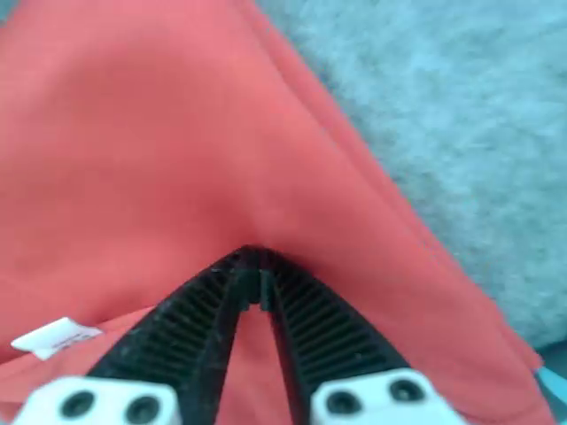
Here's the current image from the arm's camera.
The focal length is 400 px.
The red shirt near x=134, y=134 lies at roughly 11 cm from the camera.
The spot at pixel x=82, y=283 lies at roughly 13 cm from the camera.
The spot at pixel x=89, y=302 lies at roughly 13 cm from the camera.
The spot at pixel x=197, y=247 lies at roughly 13 cm from the camera.
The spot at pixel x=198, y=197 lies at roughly 12 cm from the camera.
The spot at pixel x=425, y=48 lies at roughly 10 cm from the camera.
